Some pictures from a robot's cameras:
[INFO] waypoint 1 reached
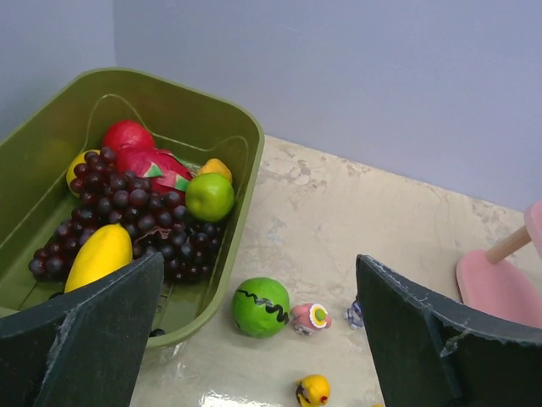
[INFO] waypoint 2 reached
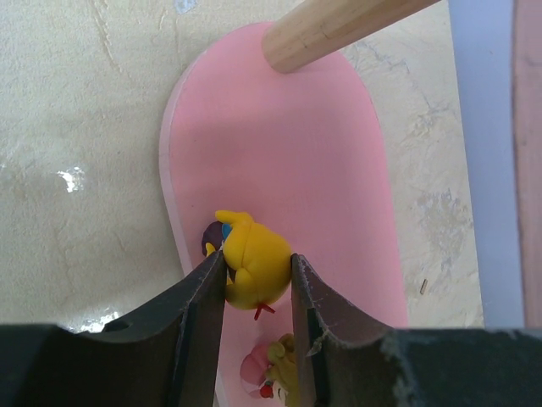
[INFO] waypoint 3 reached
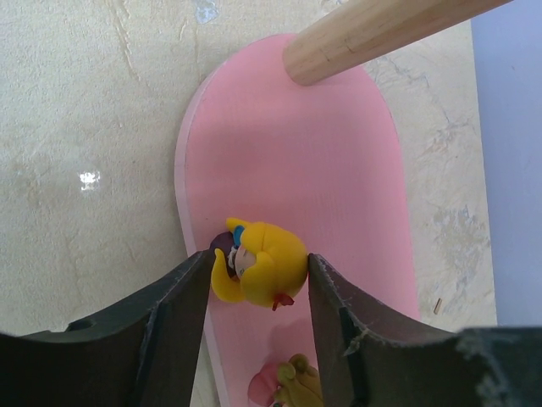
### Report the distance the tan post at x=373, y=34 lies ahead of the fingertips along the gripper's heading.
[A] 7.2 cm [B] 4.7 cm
[A]

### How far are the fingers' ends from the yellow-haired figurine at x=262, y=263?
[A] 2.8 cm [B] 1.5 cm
[B]

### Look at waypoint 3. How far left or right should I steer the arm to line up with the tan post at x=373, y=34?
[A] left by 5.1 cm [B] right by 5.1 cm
[B]

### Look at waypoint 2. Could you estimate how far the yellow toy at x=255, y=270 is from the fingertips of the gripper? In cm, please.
1.3 cm

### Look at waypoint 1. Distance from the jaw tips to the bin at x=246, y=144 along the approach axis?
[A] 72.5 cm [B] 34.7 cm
[B]

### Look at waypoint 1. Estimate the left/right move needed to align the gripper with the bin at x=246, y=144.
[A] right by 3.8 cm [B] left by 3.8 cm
[B]

